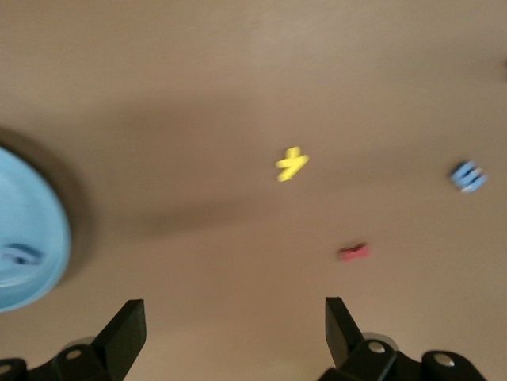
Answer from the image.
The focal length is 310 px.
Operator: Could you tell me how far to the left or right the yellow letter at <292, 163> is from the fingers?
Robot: Right by 5cm
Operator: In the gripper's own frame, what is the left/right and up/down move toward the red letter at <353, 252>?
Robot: Right by 13cm and down by 4cm
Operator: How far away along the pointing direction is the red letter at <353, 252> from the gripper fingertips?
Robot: 21cm
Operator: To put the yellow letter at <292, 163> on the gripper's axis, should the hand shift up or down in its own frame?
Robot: Up
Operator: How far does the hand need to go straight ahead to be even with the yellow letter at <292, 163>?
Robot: 17cm
